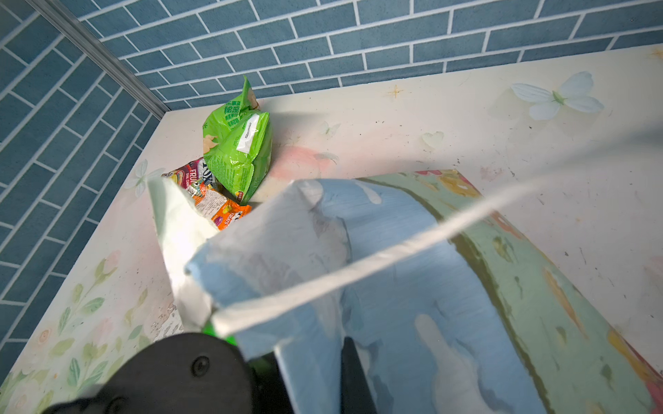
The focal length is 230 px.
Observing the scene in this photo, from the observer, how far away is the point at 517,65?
412 mm

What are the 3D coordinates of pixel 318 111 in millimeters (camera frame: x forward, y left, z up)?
(501, 33, 205)

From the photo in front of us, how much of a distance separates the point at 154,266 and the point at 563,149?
2.289 feet

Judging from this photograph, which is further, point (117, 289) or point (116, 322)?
point (117, 289)

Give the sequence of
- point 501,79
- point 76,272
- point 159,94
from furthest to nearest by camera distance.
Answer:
point 159,94
point 76,272
point 501,79

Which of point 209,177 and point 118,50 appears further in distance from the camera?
point 118,50

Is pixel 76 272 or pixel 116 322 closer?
pixel 116 322

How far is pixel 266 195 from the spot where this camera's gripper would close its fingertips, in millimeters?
376

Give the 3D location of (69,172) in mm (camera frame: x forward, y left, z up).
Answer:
(532, 607, 90)

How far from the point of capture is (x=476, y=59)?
1.429 ft

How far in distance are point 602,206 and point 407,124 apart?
0.279 metres

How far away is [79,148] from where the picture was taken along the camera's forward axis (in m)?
0.545

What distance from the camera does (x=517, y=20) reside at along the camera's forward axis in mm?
377

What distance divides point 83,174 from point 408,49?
0.774 metres

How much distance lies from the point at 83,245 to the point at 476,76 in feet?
3.040

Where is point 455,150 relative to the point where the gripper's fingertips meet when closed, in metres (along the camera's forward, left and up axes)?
(0.277, -0.193, 0.146)

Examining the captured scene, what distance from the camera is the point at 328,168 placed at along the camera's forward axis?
426 millimetres

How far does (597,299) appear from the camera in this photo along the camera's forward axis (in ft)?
0.817

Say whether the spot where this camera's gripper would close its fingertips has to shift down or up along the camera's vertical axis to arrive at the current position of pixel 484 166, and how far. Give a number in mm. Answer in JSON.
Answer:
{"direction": "up", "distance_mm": 118}

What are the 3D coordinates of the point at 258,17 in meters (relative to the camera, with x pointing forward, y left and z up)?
(0.445, 0.146, 0.352)

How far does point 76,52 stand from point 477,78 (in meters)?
0.861

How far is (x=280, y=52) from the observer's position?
495 millimetres

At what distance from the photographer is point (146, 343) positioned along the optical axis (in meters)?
0.376

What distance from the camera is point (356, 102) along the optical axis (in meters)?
0.482

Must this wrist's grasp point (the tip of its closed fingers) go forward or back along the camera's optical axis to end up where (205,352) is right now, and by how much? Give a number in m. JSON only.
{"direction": "back", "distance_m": 0.017}

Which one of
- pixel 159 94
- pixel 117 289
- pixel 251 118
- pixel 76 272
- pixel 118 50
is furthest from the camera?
pixel 159 94

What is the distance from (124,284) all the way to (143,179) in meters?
0.243
